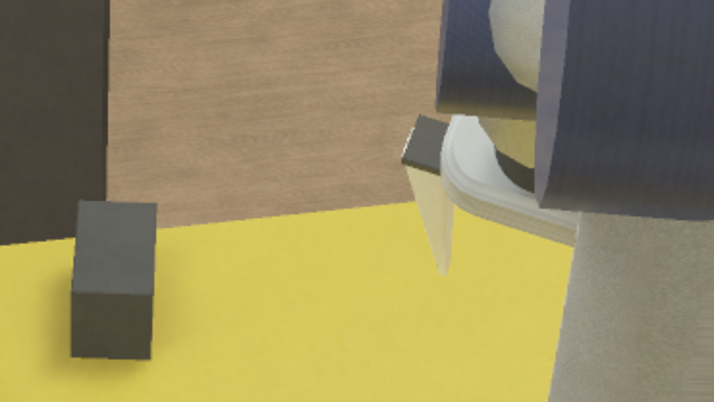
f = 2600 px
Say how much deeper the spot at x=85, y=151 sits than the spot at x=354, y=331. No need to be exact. Relative to the spot at x=354, y=331, the spot at x=85, y=151 is further back by 1.0 m.
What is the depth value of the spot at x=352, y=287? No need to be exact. The range from the camera to the spot at x=352, y=287 is 1.4 m.
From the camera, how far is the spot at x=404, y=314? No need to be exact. The distance from the camera to the spot at x=404, y=314 is 1.4 m.
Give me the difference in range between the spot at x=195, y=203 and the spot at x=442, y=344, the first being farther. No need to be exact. The additional distance from the camera to the spot at x=195, y=203, beyond the spot at x=442, y=344, is 1.5 m.
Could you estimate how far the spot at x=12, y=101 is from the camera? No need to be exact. In this image, the depth of the spot at x=12, y=101 is roughly 2.4 m.
